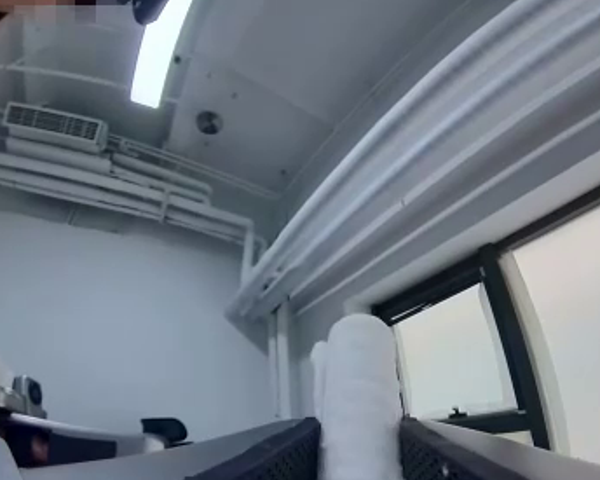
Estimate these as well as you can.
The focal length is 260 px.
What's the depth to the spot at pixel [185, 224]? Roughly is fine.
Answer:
2.3 m
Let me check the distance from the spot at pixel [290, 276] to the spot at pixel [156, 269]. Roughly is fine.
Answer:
1.3 m
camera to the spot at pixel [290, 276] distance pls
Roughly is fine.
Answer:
1.8 m
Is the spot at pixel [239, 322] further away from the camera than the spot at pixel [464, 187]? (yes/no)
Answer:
yes
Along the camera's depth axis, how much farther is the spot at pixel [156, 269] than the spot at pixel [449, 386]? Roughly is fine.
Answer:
1.1 m
